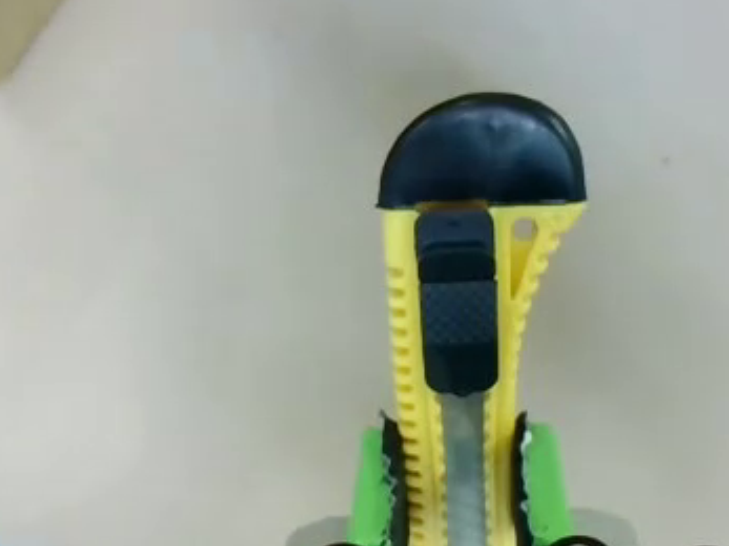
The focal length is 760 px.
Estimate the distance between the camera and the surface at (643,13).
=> From the look of it, the surface at (643,13) is 8.0 inches from the camera.
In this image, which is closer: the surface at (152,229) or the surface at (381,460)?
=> Of the surface at (152,229) and the surface at (381,460), the lower depth value goes to the surface at (381,460).
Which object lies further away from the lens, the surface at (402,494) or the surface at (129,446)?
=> Looking at the surface at (402,494) and the surface at (129,446), the one further back is the surface at (129,446).
